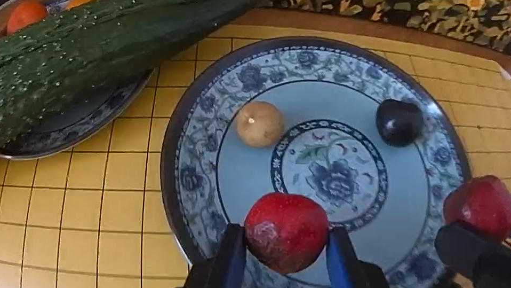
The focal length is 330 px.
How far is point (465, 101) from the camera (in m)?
0.237
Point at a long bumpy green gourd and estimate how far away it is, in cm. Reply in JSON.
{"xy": [72, 52], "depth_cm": 13.0}
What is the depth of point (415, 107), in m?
0.181
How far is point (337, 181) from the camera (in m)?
0.176
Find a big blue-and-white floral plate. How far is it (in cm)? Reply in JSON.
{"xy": [201, 160], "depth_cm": 16.2}
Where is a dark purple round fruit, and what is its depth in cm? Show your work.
Pixel: (399, 122)
Opposite edges: (396, 146), (403, 100)
Size in pixels = sqrt((403 - 396)^2 + (146 - 100)^2) = 47 px
Real size: about 2.7 cm
Depth = focal length * real size / size in pixels = 330 * 2.7 / 47 = 19.0 cm
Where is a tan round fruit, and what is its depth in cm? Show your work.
Pixel: (258, 123)
Opposite edges: (251, 101), (268, 147)
Size in pixels = sqrt((268 - 251)^2 + (147 - 101)^2) = 49 px
Real size: about 2.5 cm
Depth = focal length * real size / size in pixels = 330 * 2.5 / 49 = 16.8 cm
